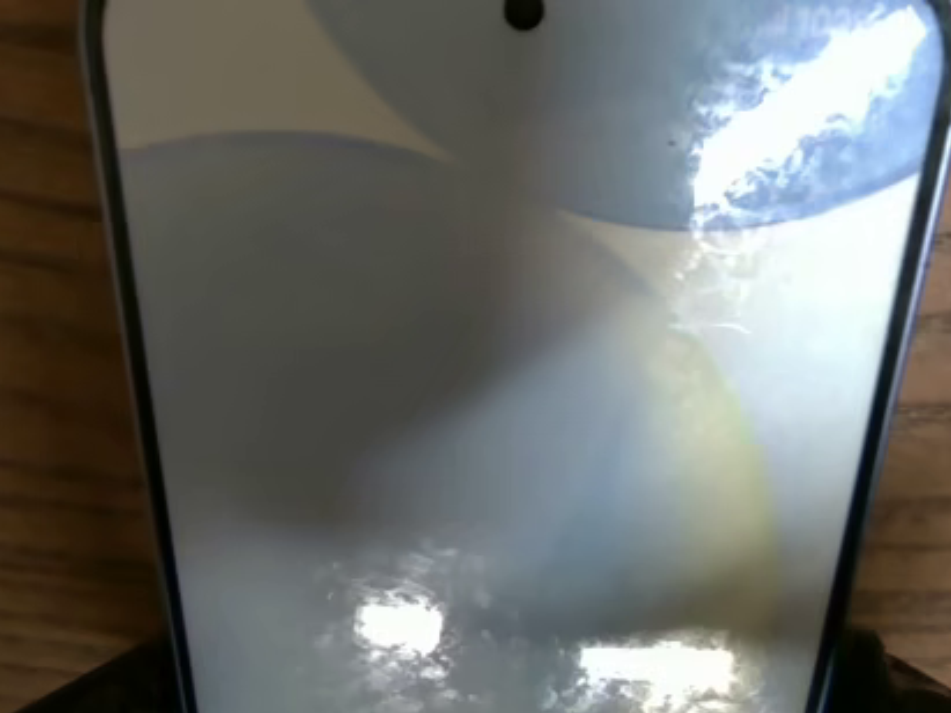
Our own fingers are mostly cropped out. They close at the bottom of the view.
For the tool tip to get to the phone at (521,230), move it 0.001 m right, 0.058 m up and 0.003 m back.
